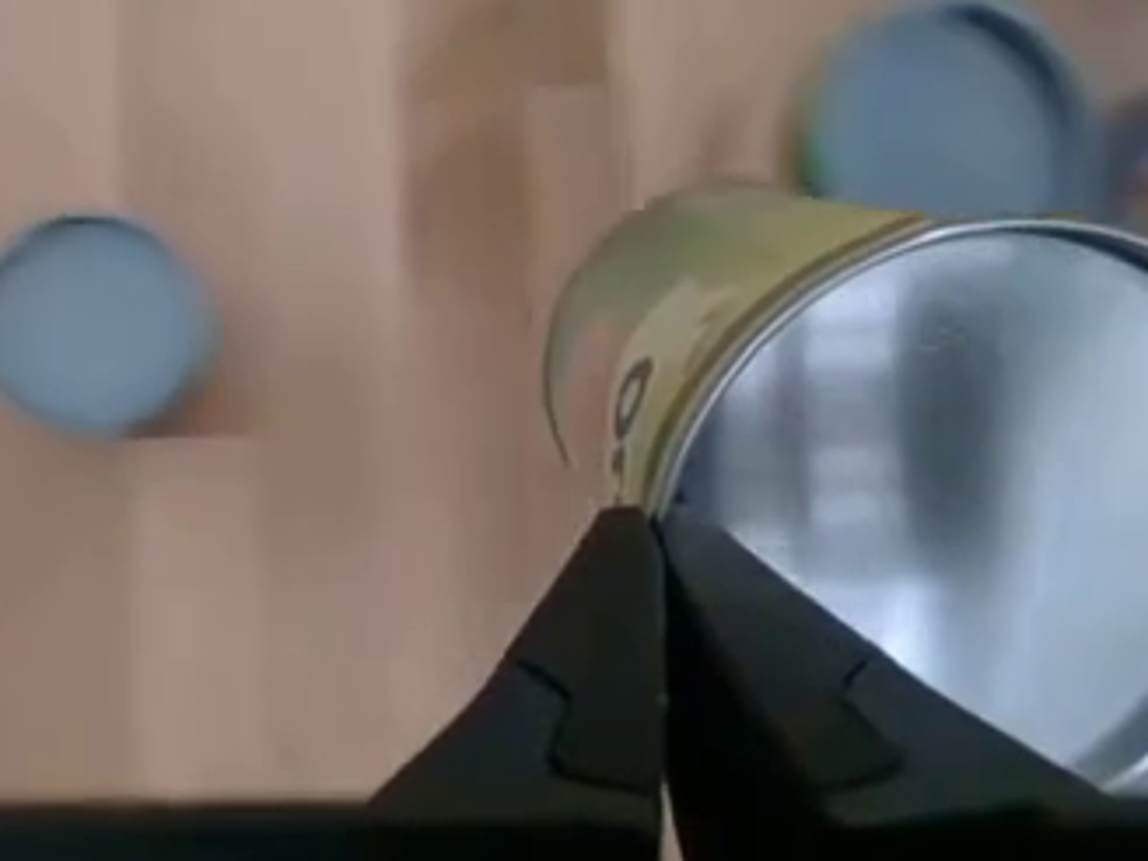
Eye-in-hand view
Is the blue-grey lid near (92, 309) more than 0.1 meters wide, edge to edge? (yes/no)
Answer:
no
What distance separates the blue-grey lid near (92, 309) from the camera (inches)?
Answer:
approx. 13 inches
